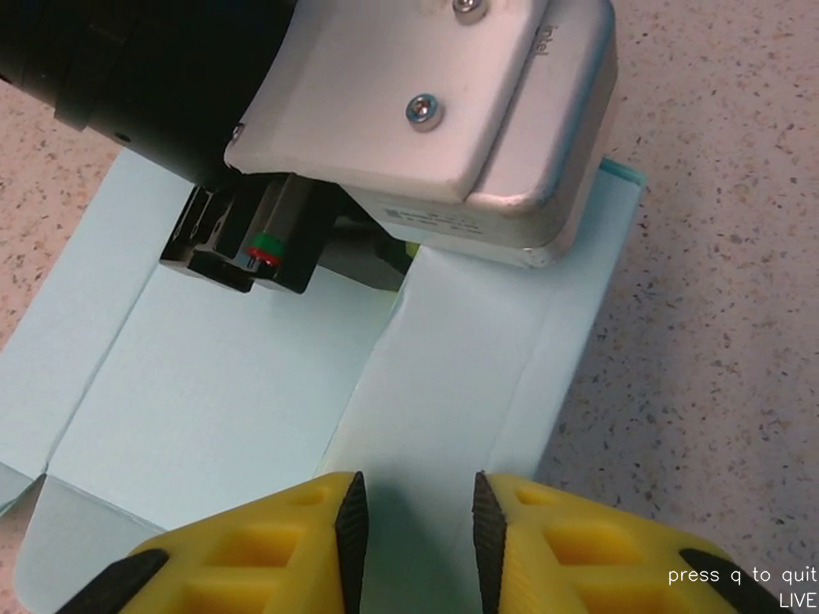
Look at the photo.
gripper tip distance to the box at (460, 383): 23 mm
